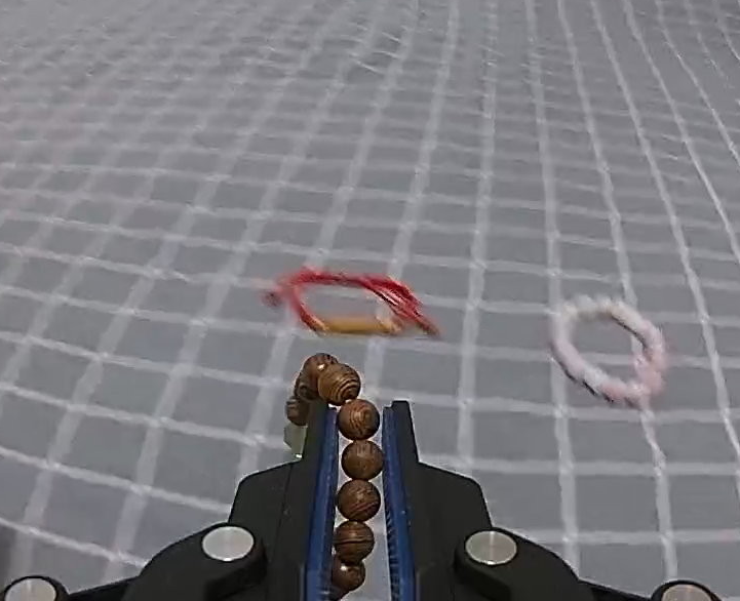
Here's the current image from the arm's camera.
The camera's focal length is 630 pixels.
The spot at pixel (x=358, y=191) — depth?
The spot at pixel (x=358, y=191) appears at a camera distance of 18.1 in.

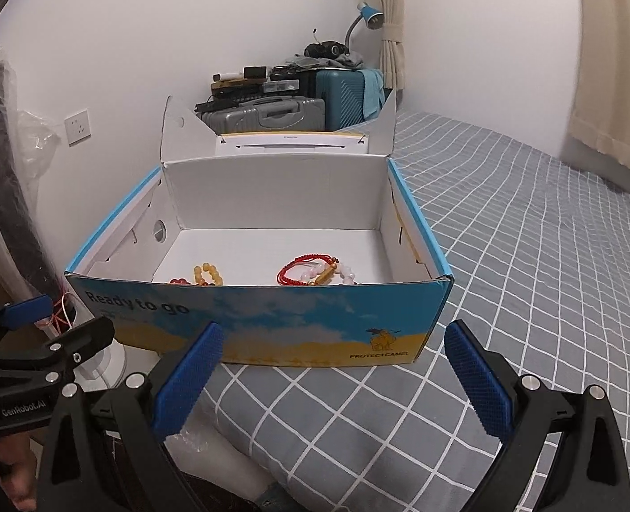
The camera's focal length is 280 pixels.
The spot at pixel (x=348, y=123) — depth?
The spot at pixel (x=348, y=123) appears at a camera distance of 42.1 in.

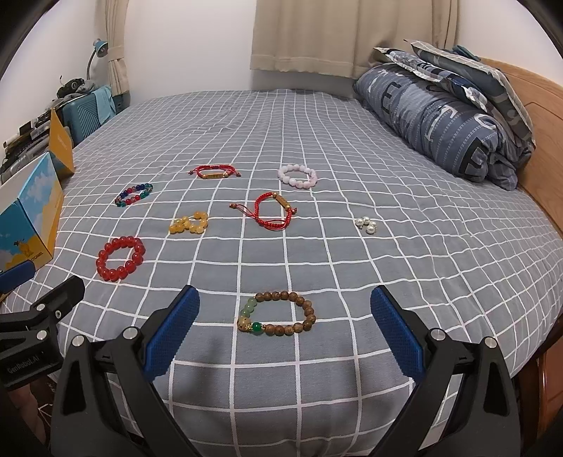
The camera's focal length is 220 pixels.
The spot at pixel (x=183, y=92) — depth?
The spot at pixel (x=183, y=92) appears at a camera distance of 39.6 in.

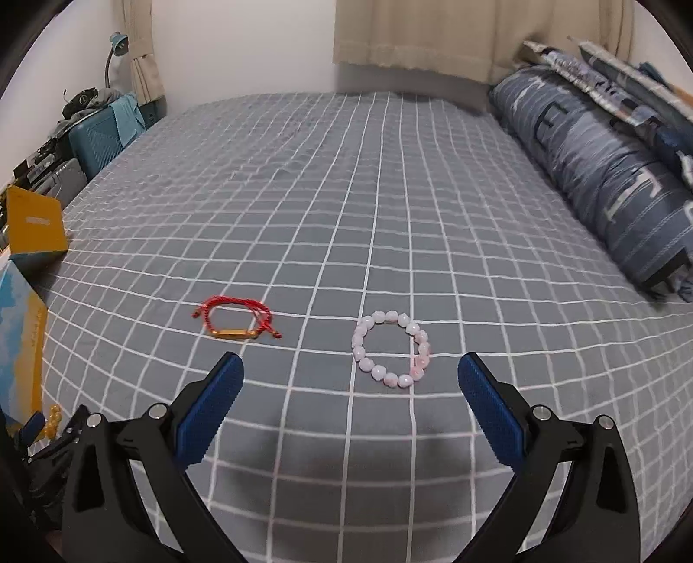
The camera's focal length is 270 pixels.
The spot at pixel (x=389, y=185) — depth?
The spot at pixel (x=389, y=185) appears at a camera distance of 18.0 in.

